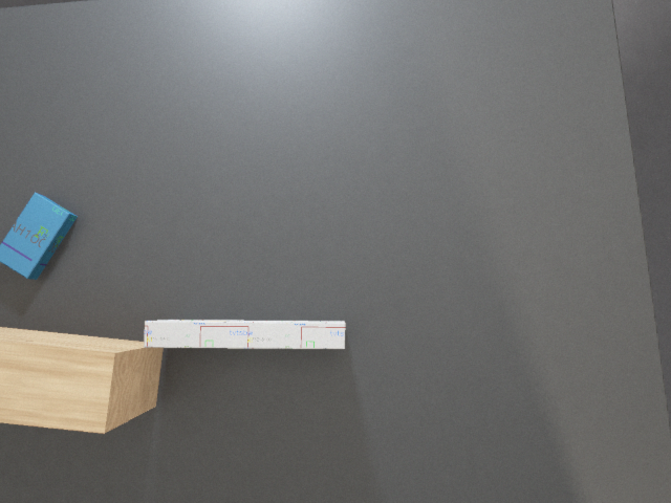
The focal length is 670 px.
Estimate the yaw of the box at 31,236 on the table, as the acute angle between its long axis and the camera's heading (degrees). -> About 33 degrees
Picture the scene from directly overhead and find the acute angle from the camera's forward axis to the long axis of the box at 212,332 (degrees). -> About 88 degrees
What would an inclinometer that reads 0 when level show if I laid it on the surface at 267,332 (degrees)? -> About 0 degrees
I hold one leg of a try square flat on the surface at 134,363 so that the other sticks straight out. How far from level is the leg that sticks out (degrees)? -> About 0 degrees
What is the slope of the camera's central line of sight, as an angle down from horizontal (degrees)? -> About 85 degrees
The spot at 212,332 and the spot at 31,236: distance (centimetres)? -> About 20.5 cm
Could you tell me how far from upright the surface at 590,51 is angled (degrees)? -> About 90 degrees
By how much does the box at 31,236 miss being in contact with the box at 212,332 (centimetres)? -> About 12.6 cm
